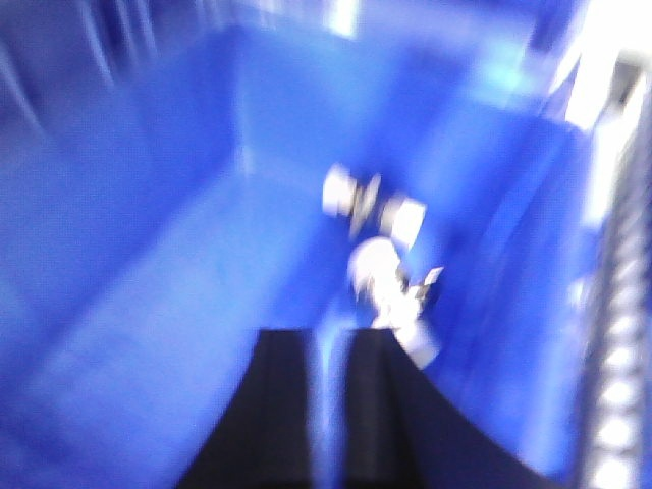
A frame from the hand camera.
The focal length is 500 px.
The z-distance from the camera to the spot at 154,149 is 0.407 m.
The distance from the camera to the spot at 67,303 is 0.367 m.
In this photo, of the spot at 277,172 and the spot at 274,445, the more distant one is the spot at 277,172.
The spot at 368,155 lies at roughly 0.465 m from the camera.
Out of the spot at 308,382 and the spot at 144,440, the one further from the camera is the spot at 144,440.
